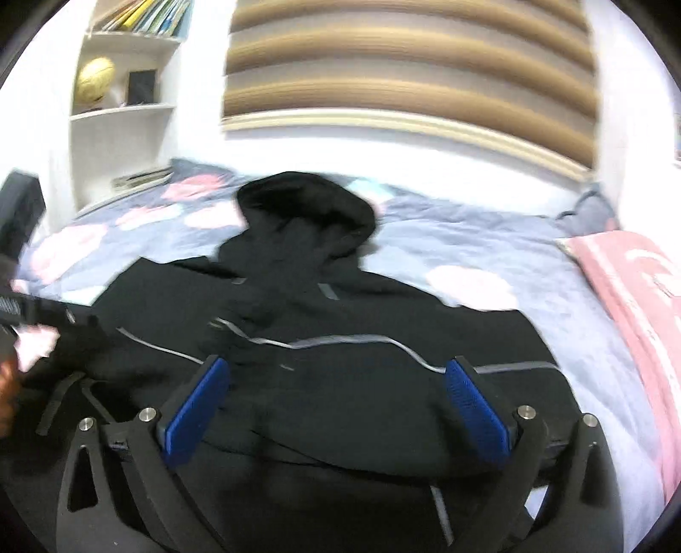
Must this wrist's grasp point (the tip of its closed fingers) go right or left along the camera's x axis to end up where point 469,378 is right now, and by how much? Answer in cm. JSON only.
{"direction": "right", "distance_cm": 5.0}

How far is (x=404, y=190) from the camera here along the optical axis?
2.648ft

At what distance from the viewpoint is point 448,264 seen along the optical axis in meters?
0.470

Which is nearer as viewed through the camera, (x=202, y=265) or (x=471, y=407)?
(x=471, y=407)

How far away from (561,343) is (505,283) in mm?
165

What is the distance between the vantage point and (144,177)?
0.871 metres

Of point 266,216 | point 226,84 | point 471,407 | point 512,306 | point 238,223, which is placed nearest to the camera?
point 471,407

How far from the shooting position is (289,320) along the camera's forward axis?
0.288 m

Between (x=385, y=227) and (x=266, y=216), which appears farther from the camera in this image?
(x=385, y=227)

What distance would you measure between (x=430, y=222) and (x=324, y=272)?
0.392 m

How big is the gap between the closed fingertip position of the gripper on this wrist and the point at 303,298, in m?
0.198

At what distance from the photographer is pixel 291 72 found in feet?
2.173

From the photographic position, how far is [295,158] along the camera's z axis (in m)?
0.861

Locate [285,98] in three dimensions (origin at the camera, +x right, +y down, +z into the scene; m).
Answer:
(-0.182, -0.632, 0.718)

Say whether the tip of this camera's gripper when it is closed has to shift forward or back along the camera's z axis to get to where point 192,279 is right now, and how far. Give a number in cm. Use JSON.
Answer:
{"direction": "forward", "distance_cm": 20.2}

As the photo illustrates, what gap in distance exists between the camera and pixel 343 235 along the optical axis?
46.3cm

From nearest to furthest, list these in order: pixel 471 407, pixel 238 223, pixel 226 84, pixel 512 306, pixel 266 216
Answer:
pixel 471 407 → pixel 512 306 → pixel 266 216 → pixel 238 223 → pixel 226 84

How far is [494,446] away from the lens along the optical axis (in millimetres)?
61

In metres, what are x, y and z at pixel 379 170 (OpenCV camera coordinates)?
(0.135, -0.377, 0.811)

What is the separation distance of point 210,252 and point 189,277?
0.440 feet

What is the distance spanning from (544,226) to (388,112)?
1.974 ft

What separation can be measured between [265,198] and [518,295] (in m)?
0.498

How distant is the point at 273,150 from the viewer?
0.862 metres

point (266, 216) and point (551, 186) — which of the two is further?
point (551, 186)

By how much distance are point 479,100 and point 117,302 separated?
0.988 m

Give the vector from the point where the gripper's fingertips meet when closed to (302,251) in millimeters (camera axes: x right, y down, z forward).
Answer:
(-62, -90, 297)

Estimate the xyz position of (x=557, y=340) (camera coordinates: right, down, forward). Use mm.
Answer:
(324, 85, 284)
